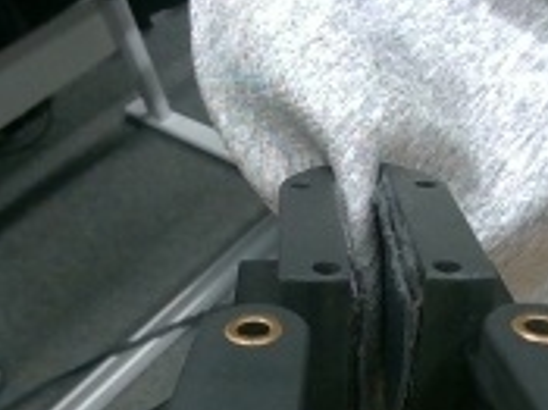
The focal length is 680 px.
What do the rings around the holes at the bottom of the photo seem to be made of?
Brass or a similar golden metal
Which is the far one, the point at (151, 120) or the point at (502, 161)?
The point at (151, 120), it's more distant.
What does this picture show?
A dark two-fingered gripper pinches a piece of light grey fabric, with a dark grey floor and metal frame parts in the background.
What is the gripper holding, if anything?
A fold of light grey cloth
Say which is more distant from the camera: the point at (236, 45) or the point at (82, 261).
the point at (82, 261)
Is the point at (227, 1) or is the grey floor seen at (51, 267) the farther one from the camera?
the grey floor seen at (51, 267)
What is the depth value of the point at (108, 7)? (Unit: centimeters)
It's about 162 cm away.
